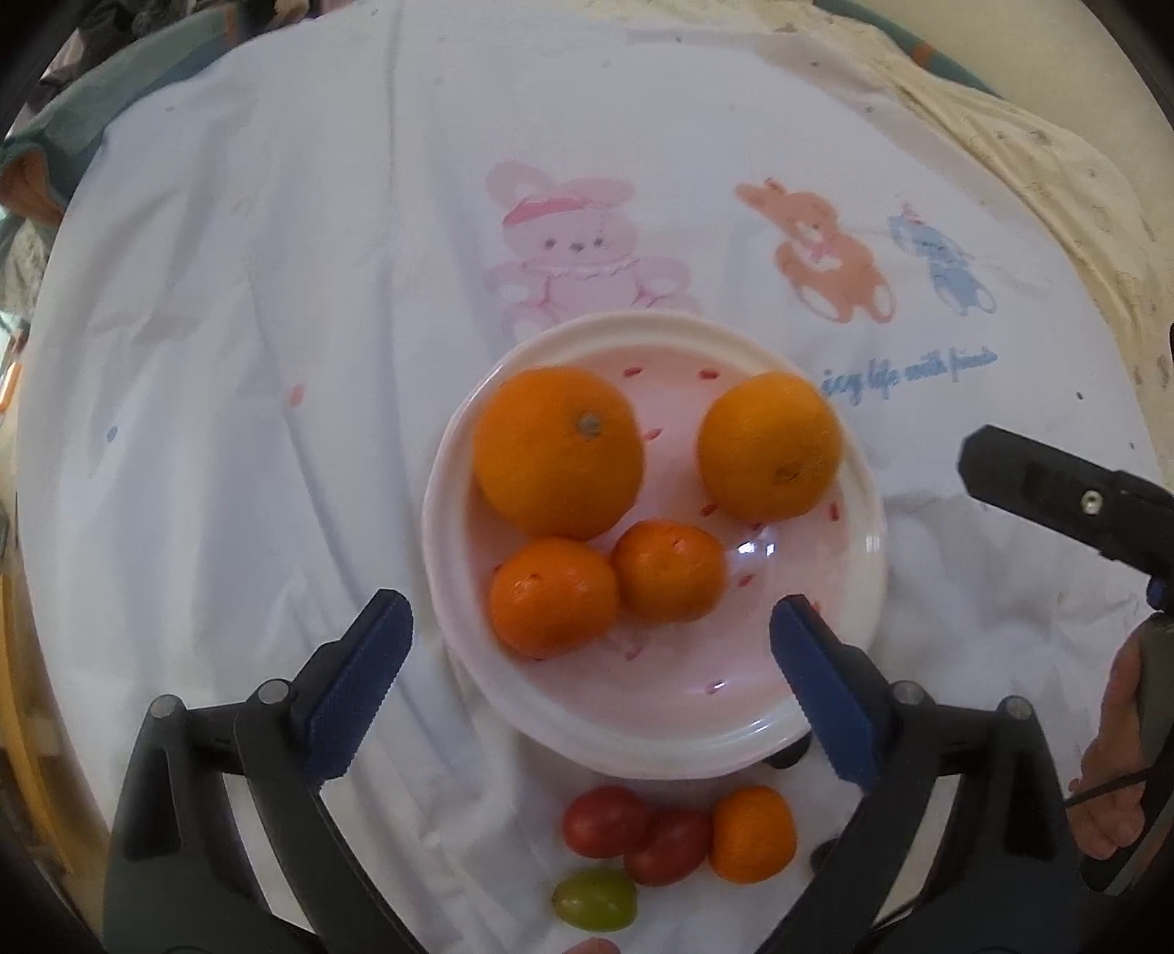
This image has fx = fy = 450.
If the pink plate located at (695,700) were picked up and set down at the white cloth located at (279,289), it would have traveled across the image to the left.
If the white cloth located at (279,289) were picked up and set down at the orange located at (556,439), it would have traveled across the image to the right.
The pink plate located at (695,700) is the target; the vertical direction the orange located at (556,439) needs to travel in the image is down.
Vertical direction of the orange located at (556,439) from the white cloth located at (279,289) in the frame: down
